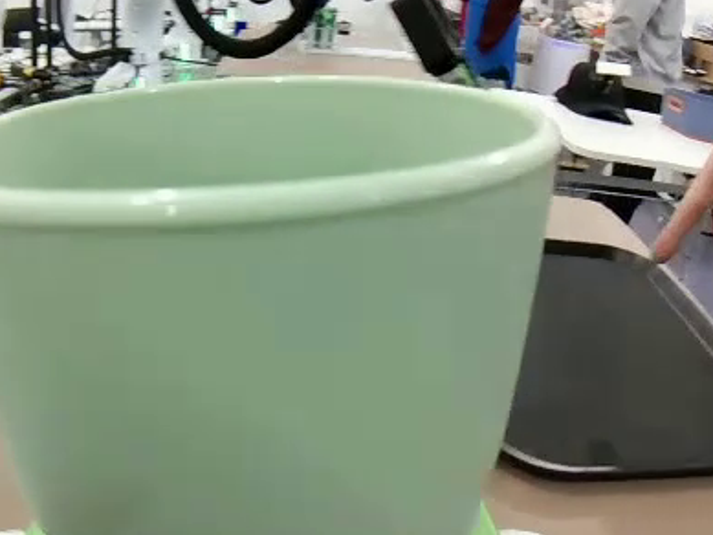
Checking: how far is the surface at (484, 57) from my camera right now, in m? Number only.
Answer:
3.44
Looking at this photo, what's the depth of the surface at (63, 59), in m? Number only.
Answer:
2.18
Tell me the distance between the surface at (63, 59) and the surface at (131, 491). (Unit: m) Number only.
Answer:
2.49
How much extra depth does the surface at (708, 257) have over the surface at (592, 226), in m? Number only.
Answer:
2.38
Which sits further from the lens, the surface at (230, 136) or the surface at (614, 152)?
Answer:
surface at (614, 152)
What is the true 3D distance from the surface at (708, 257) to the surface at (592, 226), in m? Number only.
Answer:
2.84
